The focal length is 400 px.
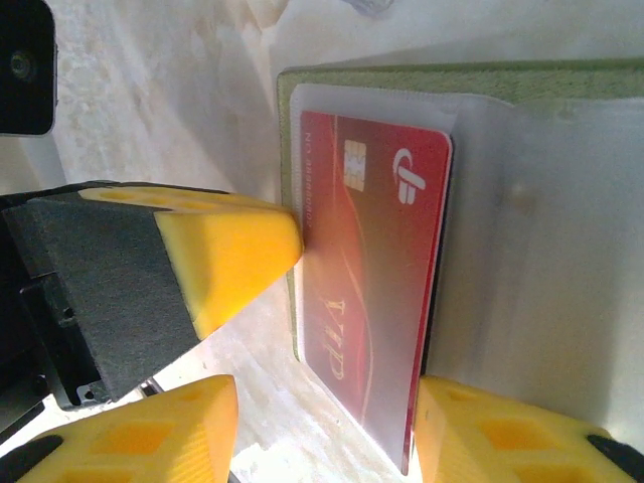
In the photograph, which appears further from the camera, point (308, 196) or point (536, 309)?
point (308, 196)

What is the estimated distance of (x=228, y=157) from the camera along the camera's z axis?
0.527ft

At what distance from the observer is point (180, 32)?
164mm

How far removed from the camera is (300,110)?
0.111 metres

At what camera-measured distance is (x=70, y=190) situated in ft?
0.394

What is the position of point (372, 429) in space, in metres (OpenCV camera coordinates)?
(0.015, 0.053, 0.113)

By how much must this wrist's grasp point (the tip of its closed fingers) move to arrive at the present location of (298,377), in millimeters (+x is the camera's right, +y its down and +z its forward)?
(-11, 21, 74)

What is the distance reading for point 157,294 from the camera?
10.0 cm

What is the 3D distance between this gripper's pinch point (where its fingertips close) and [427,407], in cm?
2.4

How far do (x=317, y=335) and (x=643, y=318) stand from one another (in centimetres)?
8.8

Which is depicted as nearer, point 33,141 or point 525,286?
point 525,286

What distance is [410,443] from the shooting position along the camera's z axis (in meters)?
0.100

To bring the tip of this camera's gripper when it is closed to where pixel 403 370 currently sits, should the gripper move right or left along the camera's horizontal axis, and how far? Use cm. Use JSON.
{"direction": "right", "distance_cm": 1.9}

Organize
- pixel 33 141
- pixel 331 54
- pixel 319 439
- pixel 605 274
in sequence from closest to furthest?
1. pixel 605 274
2. pixel 331 54
3. pixel 319 439
4. pixel 33 141

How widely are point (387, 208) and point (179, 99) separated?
0.138 meters

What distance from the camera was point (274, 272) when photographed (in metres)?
0.113

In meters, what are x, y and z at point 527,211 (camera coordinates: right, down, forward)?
(0.035, -0.006, 0.066)

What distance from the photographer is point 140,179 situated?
0.263 meters

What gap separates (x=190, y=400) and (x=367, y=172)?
0.061 meters

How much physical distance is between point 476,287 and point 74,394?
116 mm

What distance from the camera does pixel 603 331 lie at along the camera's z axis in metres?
0.063

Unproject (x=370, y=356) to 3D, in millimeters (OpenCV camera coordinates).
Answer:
(13, 30, 105)

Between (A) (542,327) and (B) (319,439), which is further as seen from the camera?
(B) (319,439)

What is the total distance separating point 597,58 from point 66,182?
593 millimetres

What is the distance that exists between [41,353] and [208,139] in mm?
101

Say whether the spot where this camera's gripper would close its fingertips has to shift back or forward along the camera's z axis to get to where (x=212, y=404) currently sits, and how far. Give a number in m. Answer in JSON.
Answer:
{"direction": "back", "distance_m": 0.018}

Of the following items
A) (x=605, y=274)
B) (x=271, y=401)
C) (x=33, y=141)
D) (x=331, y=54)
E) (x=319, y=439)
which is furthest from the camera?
(x=33, y=141)
